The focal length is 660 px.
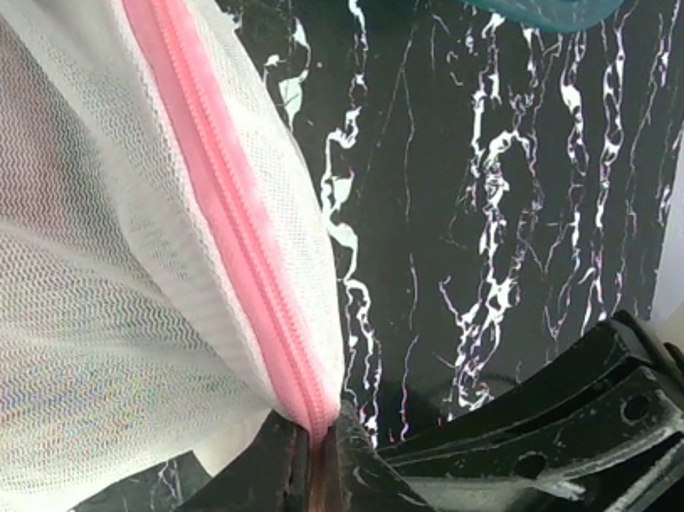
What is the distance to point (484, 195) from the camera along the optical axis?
0.46 meters

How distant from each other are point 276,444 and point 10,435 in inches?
3.83

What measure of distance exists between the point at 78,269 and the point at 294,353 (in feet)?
0.26

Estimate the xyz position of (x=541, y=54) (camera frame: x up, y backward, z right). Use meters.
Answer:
(0.136, -0.460, 0.135)

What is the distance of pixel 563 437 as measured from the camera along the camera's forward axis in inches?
7.18

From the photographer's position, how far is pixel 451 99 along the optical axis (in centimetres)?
41.7

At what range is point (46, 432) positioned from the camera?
17.0 centimetres

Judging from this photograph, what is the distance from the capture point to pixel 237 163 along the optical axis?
0.12m

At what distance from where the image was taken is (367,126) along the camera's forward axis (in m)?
0.38

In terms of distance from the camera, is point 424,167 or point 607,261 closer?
point 424,167

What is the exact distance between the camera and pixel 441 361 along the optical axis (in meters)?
0.47

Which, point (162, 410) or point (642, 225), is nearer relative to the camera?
point (162, 410)

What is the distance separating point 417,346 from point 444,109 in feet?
0.52

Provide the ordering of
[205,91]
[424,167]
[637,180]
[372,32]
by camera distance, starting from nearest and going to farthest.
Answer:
[205,91] → [372,32] → [424,167] → [637,180]

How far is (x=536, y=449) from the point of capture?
0.18 meters

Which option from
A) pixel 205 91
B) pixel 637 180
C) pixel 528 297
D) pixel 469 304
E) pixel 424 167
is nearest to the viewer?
pixel 205 91

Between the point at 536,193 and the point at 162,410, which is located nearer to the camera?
the point at 162,410

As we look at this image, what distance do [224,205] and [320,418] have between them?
1.73 inches

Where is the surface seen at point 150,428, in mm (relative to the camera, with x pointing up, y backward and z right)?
(-47, -173, -52)

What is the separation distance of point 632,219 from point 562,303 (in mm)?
108

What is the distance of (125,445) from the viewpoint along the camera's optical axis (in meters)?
0.17

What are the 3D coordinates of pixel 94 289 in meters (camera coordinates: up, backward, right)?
(-0.009, -0.169, -0.064)

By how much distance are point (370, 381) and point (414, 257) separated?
3.44 inches
